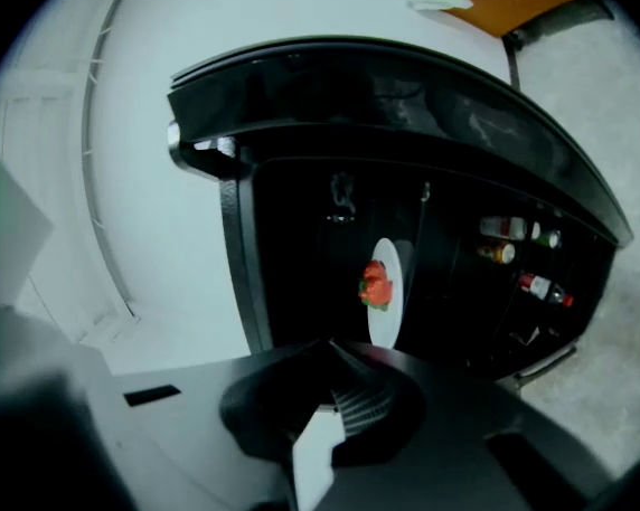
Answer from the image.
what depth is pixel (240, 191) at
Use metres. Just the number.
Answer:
0.126
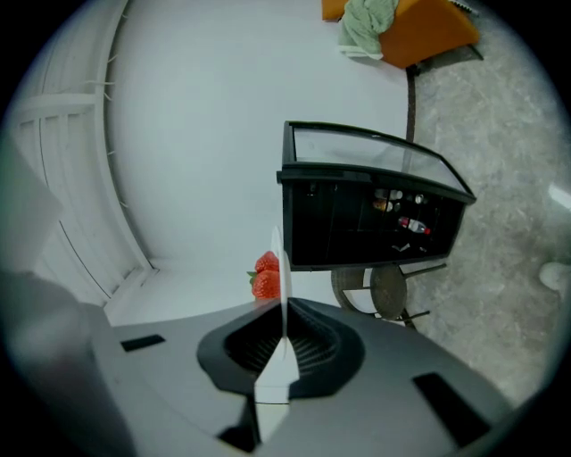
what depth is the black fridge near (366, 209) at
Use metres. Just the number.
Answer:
0.731
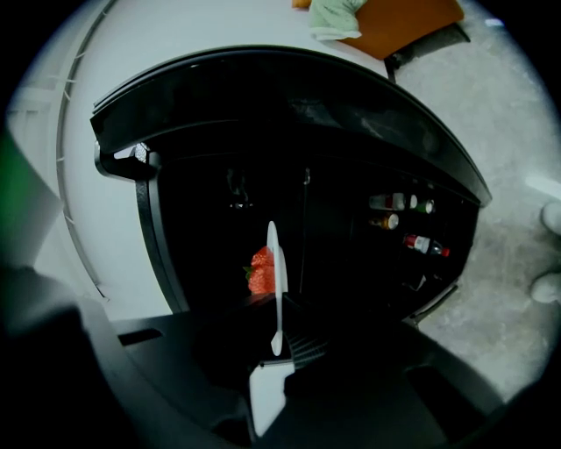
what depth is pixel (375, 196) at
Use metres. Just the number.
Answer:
0.424
